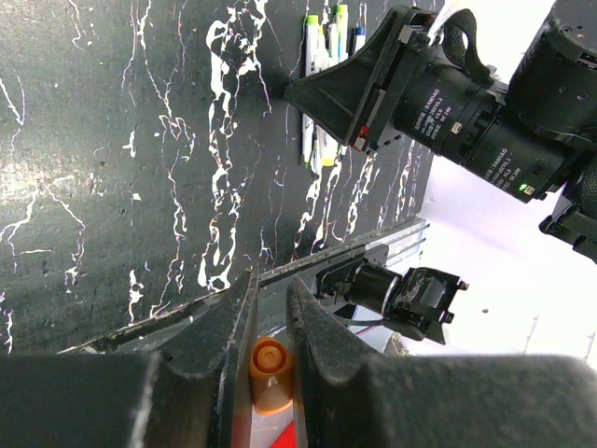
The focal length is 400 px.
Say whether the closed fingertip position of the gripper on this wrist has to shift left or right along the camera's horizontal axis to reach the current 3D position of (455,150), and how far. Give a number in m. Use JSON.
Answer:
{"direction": "right", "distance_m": 0.115}

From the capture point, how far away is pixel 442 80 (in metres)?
0.27

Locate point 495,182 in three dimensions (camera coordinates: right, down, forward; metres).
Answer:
(0.129, -0.027, 0.271)

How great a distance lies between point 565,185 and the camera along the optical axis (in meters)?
0.26

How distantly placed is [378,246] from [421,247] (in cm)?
22.0

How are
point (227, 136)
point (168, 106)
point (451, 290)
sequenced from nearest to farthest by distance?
1. point (168, 106)
2. point (227, 136)
3. point (451, 290)

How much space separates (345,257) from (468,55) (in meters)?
0.33

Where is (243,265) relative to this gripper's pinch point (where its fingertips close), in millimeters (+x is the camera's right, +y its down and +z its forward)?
(-41, 19, 227)

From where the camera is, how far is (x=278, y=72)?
337 mm

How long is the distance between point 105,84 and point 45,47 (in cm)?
3.5

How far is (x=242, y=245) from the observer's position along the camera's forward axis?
36.5 cm

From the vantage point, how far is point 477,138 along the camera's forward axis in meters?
0.26

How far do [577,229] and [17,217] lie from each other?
0.31m

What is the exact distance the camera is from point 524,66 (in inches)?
8.66

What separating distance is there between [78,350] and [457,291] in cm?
41.2

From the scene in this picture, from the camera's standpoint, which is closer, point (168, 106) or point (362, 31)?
point (168, 106)

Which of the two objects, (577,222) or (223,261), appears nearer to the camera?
(577,222)

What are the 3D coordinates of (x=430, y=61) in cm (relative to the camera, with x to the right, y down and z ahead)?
(8.7, -10.8, 27.2)

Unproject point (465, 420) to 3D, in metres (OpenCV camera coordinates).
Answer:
(0.013, 0.015, 0.031)

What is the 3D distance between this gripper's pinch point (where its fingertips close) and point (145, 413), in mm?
115

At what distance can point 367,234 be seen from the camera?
596mm

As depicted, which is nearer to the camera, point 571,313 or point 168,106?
point 168,106

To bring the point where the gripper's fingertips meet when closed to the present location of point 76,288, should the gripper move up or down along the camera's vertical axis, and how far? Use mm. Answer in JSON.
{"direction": "down", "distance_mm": 20}

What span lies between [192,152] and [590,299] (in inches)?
26.87

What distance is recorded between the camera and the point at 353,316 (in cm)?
60.5

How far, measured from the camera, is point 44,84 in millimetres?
197

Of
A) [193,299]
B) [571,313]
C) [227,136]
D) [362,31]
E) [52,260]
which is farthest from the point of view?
[571,313]
